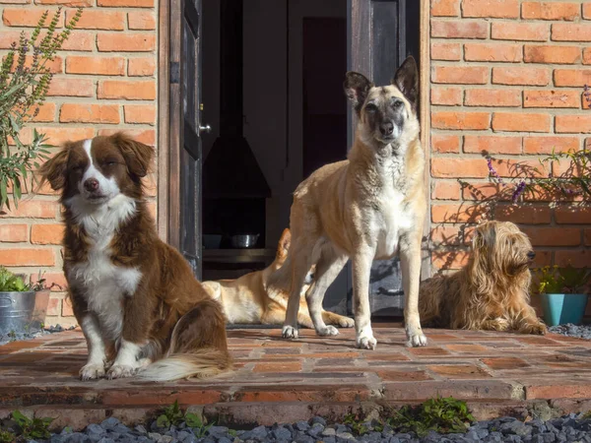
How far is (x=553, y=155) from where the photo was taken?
17.8ft

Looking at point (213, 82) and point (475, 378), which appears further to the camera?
point (213, 82)

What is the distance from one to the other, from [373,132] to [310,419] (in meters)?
2.06

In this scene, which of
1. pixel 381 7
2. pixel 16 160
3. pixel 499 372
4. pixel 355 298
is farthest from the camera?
pixel 381 7

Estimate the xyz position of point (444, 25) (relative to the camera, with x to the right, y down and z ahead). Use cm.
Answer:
(112, -147, 543)

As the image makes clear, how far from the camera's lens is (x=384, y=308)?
218 inches

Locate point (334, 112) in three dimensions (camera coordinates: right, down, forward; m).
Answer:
(0.55, -1.54, 10.27)

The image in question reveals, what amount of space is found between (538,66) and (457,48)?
634mm

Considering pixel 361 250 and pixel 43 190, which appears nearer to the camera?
pixel 361 250

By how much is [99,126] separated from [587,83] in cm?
366

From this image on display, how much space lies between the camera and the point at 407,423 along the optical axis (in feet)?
7.70

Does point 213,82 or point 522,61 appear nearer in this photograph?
point 522,61

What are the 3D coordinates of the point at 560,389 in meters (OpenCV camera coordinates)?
(0.93, 0.59, 2.54)

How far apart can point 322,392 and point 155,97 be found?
132 inches

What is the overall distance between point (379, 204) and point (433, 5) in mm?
2149

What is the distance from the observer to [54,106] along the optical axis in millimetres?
5262

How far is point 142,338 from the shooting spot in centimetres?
284

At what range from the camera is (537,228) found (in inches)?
216

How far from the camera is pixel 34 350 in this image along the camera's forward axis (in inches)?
149

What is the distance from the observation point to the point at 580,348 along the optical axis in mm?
3793

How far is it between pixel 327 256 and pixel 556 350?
1.61 metres

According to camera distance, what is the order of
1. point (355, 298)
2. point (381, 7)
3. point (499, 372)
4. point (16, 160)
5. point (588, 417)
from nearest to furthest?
point (588, 417), point (499, 372), point (355, 298), point (16, 160), point (381, 7)

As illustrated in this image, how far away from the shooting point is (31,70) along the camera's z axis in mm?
5039
